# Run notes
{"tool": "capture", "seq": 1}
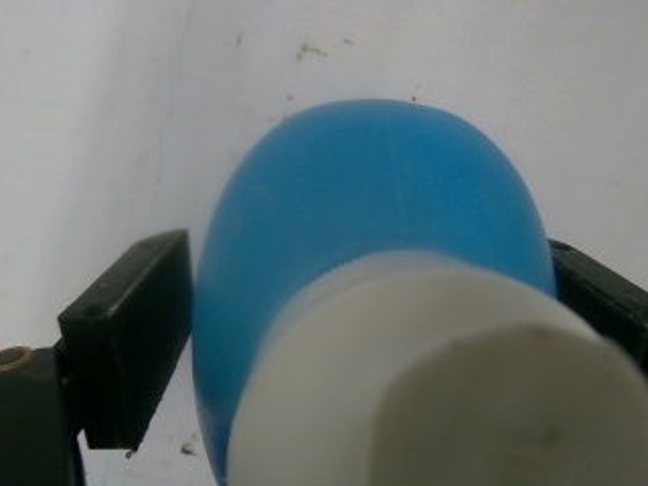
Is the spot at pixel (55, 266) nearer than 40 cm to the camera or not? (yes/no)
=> yes
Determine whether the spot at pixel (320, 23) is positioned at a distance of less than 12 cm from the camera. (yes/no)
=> no
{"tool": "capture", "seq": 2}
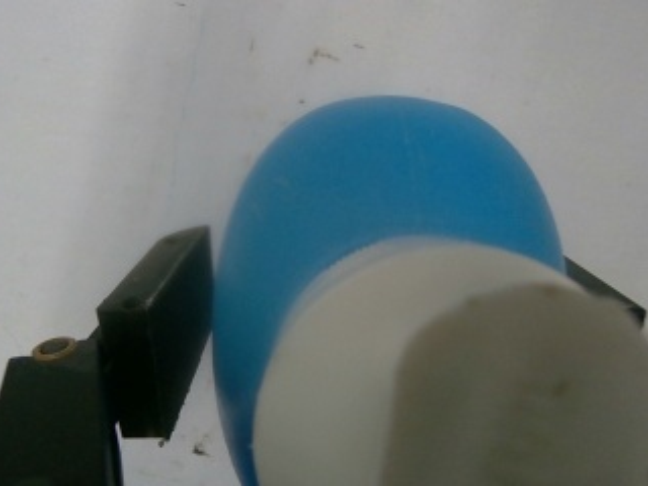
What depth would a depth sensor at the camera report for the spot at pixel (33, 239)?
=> about 21.7 cm
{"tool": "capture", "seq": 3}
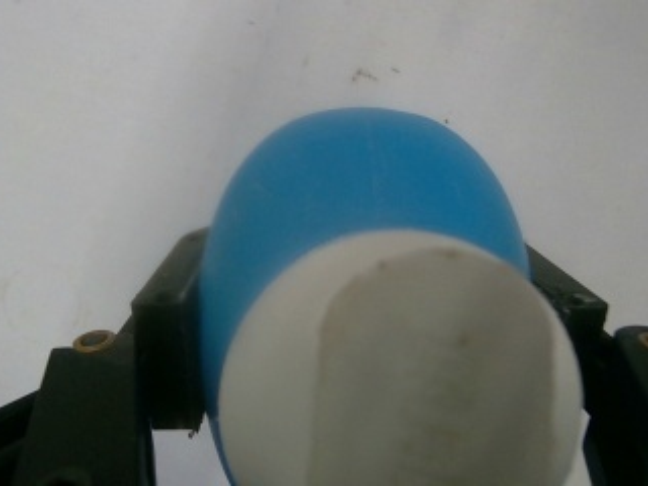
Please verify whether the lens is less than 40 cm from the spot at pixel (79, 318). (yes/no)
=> yes
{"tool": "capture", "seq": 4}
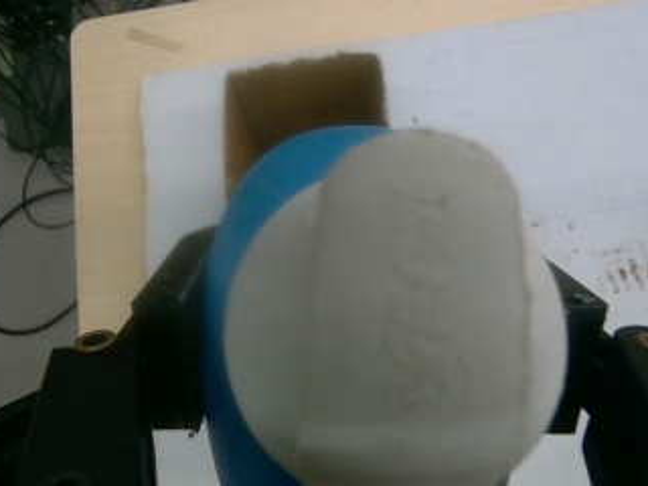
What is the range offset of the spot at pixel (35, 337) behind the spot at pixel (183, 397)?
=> about 99.0 cm
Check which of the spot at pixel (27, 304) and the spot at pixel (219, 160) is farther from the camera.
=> the spot at pixel (27, 304)
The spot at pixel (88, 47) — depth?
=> about 47.7 cm
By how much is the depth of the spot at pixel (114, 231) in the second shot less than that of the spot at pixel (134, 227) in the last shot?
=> 22.2 cm
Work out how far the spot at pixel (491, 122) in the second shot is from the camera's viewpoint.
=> about 21.8 cm
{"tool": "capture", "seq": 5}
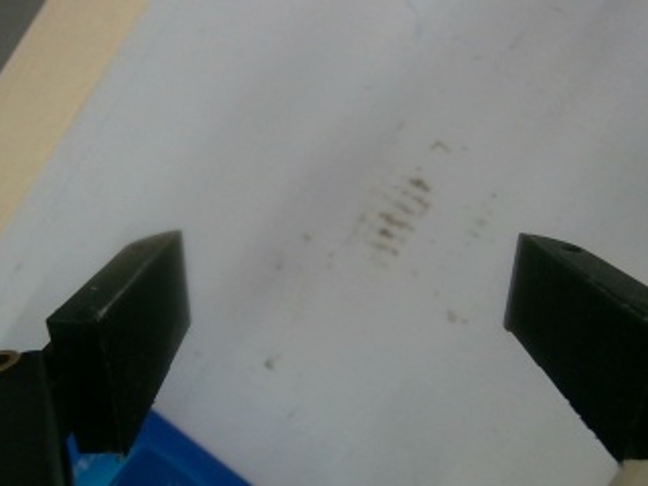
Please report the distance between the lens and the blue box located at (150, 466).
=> about 32.2 cm
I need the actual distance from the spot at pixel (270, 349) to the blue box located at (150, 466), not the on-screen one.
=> about 12.4 cm
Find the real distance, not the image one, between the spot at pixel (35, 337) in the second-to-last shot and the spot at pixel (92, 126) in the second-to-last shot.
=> about 85.2 cm
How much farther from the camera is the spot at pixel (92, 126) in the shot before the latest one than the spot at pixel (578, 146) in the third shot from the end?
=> 20.4 cm
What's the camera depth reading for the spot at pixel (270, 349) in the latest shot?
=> about 34.1 cm
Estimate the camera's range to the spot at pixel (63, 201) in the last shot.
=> about 35.0 cm
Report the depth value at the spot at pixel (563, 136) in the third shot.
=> about 25.7 cm
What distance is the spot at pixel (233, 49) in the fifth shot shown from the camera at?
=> about 34.7 cm
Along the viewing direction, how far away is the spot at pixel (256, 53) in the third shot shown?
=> about 25.4 cm
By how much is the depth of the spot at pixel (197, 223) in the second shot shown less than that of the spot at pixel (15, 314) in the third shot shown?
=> 4.7 cm
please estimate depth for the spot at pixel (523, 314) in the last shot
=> about 9.9 cm
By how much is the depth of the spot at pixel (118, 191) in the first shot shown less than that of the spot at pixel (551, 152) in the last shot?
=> 12.4 cm
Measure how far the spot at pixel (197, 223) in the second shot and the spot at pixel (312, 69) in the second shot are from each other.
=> about 9.4 cm
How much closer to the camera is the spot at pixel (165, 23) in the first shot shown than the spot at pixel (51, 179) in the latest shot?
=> 14.8 cm
